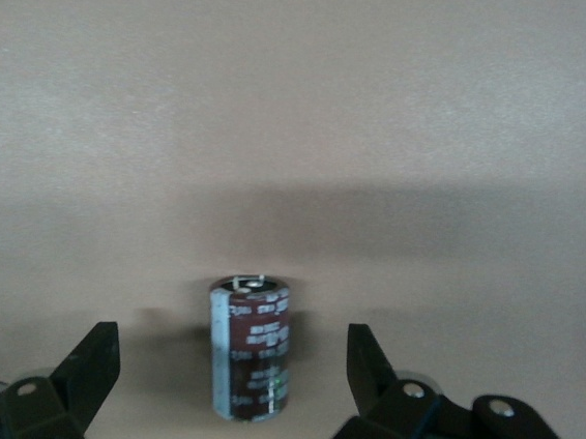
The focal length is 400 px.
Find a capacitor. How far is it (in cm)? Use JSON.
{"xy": [248, 303], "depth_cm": 14.0}
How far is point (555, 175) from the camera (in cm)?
16.8
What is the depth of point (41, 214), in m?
0.165
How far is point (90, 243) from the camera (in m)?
0.166
